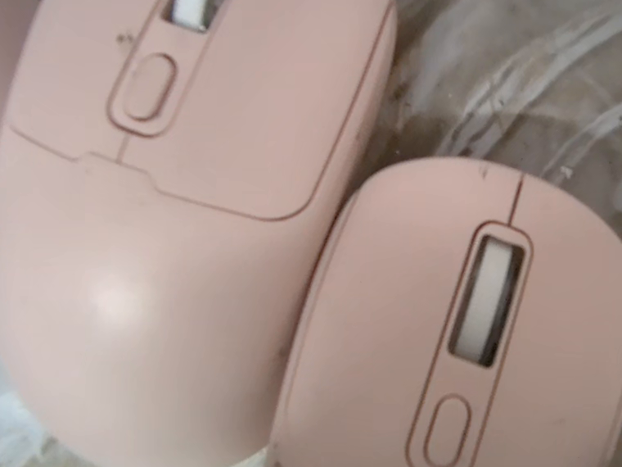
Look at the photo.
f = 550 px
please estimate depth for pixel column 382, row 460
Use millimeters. about 83 mm
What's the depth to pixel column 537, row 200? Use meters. about 0.084 m
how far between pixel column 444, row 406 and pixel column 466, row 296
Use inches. about 0.6 in
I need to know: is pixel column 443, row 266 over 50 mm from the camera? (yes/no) yes
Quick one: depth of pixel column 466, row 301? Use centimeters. about 8.3 cm
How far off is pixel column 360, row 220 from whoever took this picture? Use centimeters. about 9.3 cm
